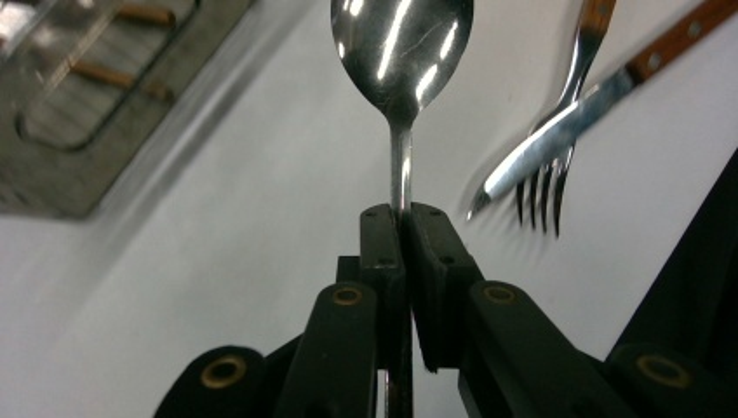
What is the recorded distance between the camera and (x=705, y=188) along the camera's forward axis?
0.184m

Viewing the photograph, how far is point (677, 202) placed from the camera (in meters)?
0.183

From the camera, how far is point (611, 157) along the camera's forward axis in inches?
7.29

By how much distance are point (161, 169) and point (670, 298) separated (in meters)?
0.253

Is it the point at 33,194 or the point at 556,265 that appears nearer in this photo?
the point at 33,194

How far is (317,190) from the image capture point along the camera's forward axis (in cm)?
18.1

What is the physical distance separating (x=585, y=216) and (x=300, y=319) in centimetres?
14.4

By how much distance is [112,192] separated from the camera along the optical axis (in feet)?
0.587

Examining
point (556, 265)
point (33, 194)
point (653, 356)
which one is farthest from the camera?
point (556, 265)

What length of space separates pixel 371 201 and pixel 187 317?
0.330ft

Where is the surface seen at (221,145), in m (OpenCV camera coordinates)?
(-0.072, -0.031, 0.184)

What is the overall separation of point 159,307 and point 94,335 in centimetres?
3.1

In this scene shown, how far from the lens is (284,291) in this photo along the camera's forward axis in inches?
6.87

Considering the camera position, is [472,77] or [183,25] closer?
[183,25]

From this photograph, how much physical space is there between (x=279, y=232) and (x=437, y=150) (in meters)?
0.086

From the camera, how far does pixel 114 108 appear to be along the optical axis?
0.498 feet

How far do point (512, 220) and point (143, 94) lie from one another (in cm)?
17.5

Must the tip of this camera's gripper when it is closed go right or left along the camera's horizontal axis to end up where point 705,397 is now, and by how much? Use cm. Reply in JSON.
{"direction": "right", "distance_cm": 3.5}

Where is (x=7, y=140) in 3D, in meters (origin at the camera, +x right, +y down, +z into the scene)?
(-0.117, -0.023, 0.122)

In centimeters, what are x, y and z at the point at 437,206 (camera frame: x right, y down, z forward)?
(3.3, -0.1, 18.1)

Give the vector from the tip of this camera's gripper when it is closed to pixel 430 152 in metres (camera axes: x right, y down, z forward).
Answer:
(0.021, -0.035, 0.071)

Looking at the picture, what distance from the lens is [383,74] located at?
0.297 feet

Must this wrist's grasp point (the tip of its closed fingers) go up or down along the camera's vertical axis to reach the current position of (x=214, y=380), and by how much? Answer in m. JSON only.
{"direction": "down", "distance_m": 0.017}

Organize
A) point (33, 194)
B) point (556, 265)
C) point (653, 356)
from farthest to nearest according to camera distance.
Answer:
point (556, 265) > point (33, 194) > point (653, 356)

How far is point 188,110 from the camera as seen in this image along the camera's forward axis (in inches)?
7.29

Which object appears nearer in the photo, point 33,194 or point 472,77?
point 33,194

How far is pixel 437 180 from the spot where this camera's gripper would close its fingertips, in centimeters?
7.6
